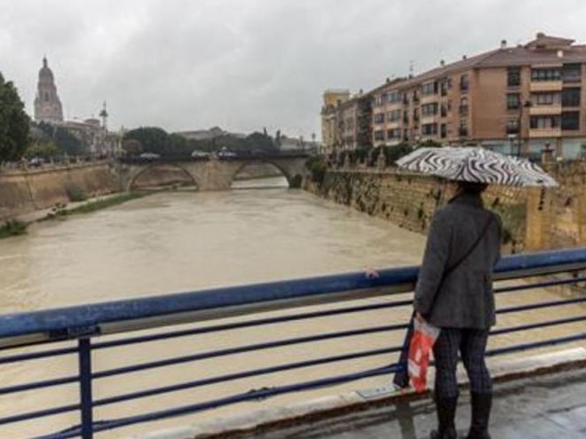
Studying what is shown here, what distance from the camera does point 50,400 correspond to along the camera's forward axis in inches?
404

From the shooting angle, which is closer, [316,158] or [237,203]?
[237,203]

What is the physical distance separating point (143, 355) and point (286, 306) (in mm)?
9948

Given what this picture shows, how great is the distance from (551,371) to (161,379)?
7.89 m

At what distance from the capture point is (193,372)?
37.4 feet

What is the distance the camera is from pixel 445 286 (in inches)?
119

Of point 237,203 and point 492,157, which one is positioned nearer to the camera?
point 492,157

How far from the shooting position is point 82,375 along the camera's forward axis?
9.04 ft

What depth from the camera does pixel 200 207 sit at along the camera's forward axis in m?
53.4

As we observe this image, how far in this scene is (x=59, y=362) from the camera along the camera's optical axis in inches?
485

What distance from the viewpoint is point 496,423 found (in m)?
3.38

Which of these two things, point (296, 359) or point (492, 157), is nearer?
point (492, 157)

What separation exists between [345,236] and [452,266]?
29.7m

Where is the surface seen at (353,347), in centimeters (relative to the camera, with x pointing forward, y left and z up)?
(1269, -116, -243)

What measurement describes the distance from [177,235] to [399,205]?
13.0 meters

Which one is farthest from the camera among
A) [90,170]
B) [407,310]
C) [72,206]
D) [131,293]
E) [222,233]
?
[90,170]

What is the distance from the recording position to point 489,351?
3888mm

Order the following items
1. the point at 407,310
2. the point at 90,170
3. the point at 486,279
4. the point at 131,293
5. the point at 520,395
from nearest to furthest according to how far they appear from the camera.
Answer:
the point at 486,279 → the point at 520,395 → the point at 407,310 → the point at 131,293 → the point at 90,170

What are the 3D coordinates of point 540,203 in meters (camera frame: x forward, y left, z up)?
(22.40, -8.25, 0.53)

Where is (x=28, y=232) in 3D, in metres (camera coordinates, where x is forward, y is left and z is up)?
(35.52, 14.26, -0.72)

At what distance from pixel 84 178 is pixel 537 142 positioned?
42.1 m

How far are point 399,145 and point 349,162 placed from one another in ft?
38.9

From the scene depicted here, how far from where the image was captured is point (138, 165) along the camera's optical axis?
75.7m
